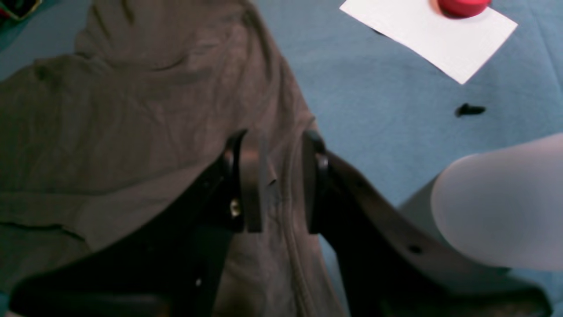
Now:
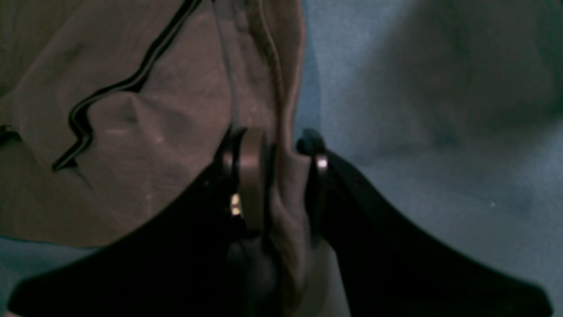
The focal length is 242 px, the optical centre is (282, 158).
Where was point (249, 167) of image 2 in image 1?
moved
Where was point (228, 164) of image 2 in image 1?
on the gripper
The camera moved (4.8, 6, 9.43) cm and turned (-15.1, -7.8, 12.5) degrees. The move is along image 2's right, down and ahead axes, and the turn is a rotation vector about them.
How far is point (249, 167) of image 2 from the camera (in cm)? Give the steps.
In image 1: it moved, so can't triangulate
Depth: about 8.5 cm
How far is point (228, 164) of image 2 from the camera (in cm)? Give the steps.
In image 1: it moves with the camera, so can't triangulate
Depth: about 8.6 cm
